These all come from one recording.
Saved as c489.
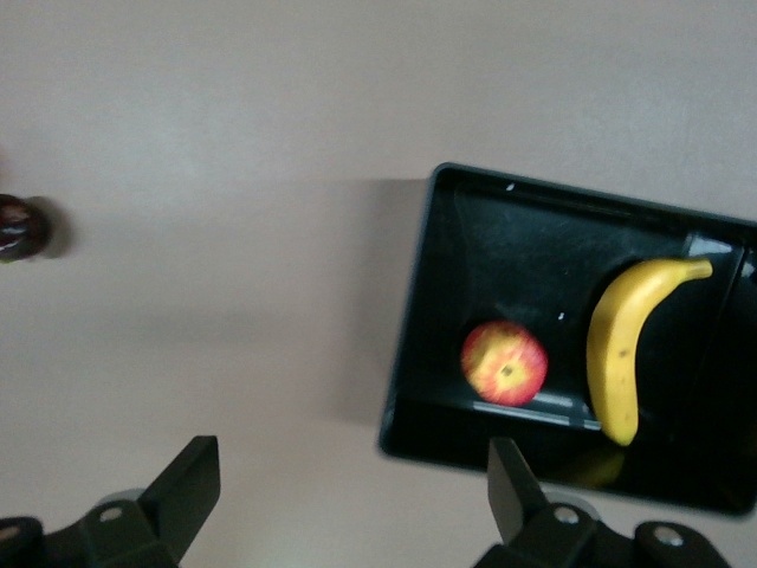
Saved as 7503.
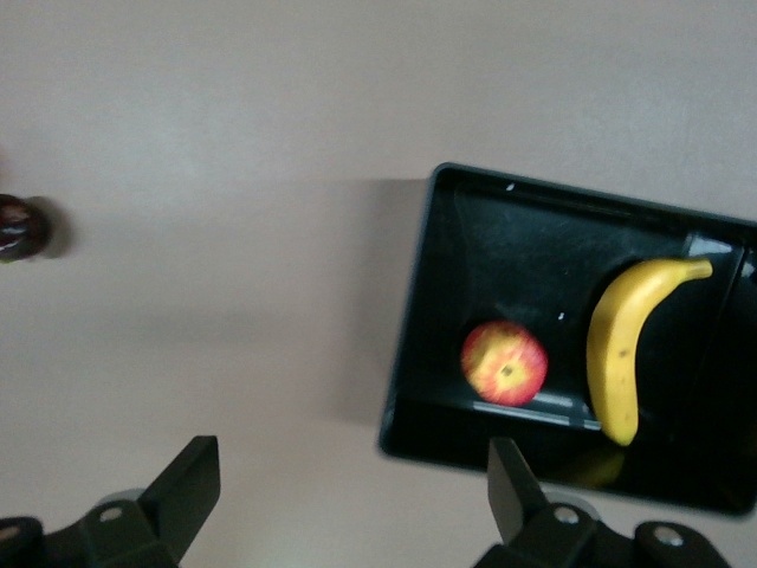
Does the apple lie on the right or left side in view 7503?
Right.
